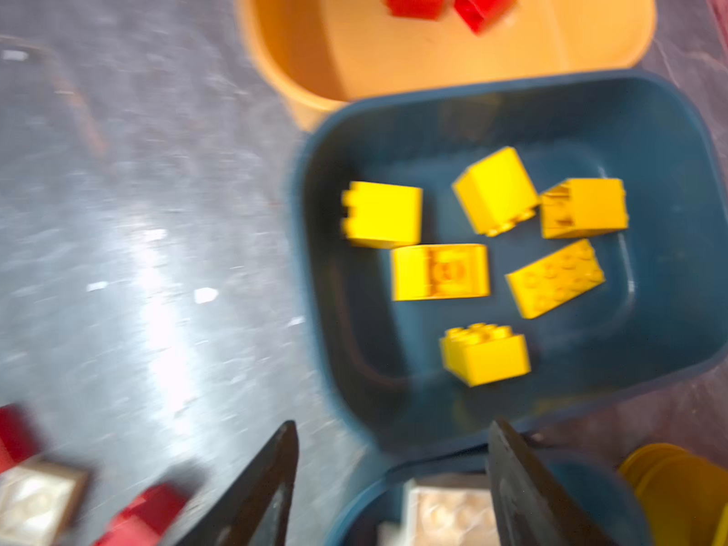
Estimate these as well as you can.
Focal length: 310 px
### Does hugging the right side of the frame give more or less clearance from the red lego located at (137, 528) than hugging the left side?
more

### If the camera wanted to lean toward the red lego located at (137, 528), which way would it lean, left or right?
left

